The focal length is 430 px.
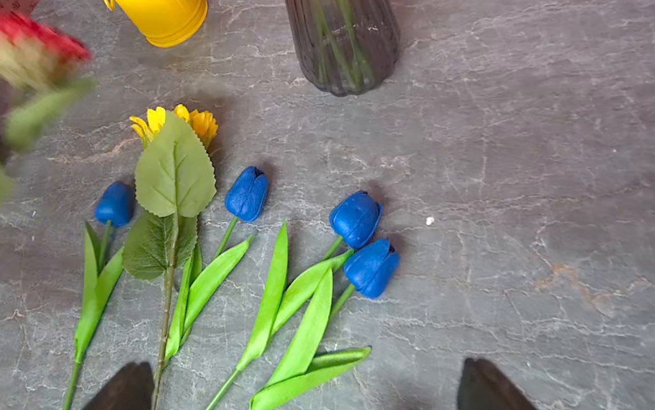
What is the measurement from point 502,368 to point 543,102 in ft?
0.671

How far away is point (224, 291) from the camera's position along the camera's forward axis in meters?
0.388

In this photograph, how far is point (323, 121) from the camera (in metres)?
0.424

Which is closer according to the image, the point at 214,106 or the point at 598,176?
the point at 598,176

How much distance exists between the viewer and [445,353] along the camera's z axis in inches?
13.06

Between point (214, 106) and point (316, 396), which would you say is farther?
point (214, 106)

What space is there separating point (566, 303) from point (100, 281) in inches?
15.13

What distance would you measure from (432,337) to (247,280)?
157 millimetres

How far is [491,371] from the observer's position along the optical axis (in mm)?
94

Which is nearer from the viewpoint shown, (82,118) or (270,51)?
(270,51)

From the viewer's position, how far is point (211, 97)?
1.540ft

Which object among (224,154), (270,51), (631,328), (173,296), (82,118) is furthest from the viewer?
(82,118)

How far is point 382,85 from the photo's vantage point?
16.62 inches

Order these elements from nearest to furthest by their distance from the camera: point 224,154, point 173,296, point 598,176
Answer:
1. point 598,176
2. point 173,296
3. point 224,154

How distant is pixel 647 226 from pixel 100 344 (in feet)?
1.482

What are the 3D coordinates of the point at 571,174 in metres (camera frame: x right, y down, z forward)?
(0.190, -0.025, 0.353)

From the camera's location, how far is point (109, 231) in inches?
16.54

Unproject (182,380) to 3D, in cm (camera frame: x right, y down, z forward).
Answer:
(-12.0, 13.2, 36.9)

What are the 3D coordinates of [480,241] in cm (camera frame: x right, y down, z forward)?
(11.8, 2.4, 35.1)

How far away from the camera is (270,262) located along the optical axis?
38.7cm

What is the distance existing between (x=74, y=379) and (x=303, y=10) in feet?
1.170

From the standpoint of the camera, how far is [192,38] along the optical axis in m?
0.512

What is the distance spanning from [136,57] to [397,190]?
377mm
